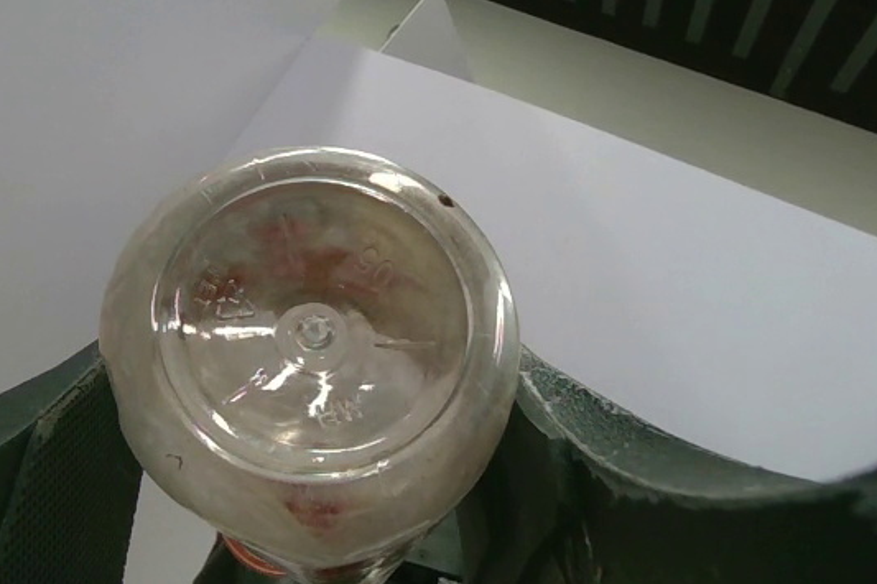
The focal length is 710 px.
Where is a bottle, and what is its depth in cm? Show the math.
Pixel: (311, 346)
Edge pixels: (158, 206), (466, 491)
Size in the image = √((466 - 158)² + (491 - 206)²) = 420 px
Physical size ≈ 5.5 cm
Distance from the camera = focal length × physical size / size in the image = 710 × 5.5 / 420 = 9.3 cm
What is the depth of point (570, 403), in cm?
9.2
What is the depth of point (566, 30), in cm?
274.2
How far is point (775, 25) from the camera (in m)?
2.13
